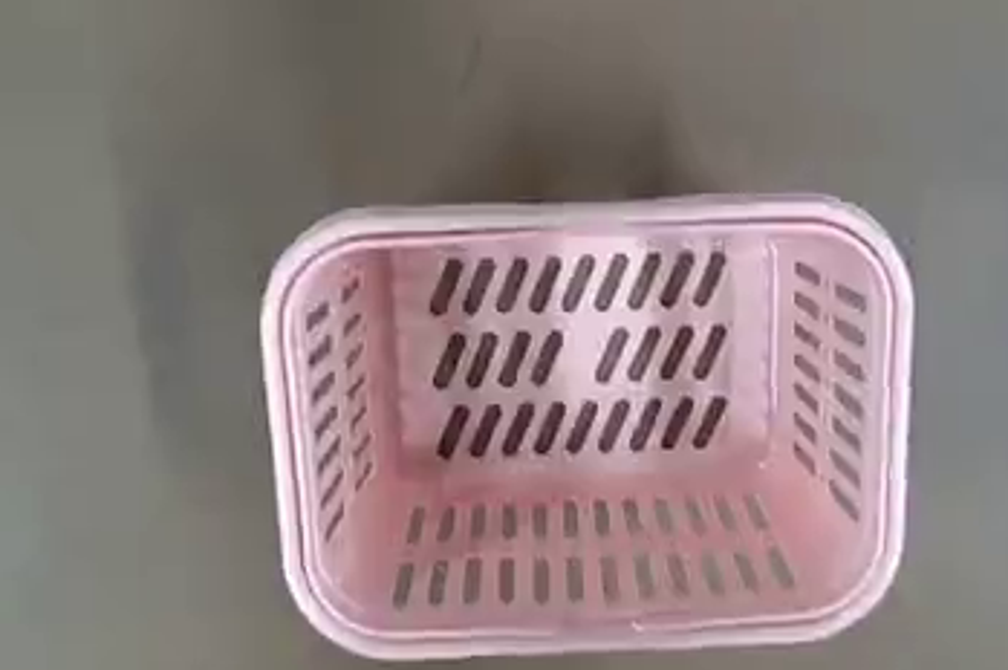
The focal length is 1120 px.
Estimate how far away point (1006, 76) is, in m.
0.592
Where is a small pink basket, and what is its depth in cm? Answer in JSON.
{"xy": [573, 425], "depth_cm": 63.6}
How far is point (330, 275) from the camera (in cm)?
50.1
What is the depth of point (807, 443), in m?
0.589
